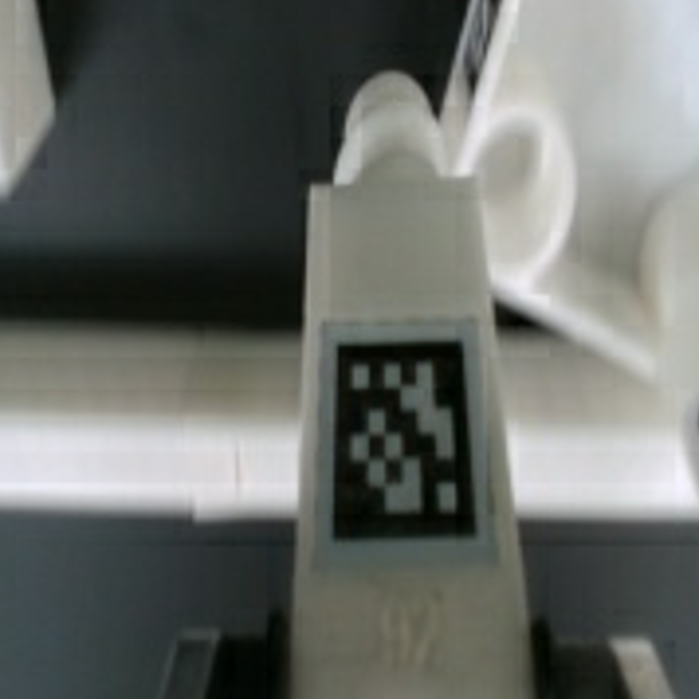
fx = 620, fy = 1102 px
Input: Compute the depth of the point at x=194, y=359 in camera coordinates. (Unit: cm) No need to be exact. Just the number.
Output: 21
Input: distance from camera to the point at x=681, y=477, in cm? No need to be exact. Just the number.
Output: 19
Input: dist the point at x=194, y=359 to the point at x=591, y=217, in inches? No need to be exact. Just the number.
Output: 5
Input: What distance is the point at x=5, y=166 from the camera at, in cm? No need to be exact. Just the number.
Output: 17
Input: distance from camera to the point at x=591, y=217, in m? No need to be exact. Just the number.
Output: 0.20
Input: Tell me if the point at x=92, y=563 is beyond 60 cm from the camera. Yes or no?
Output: no
